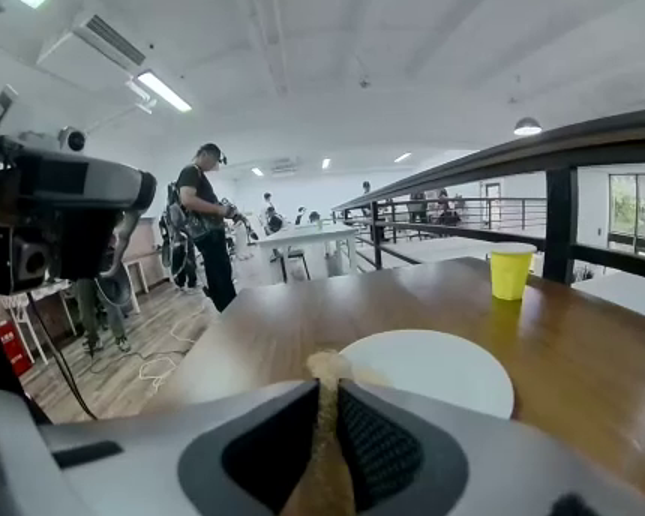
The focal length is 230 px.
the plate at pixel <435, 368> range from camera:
0.176 m
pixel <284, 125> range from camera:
3.834 m
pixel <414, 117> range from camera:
3.761 m
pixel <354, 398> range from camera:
0.085 m
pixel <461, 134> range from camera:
3.871 m
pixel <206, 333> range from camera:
0.312 m
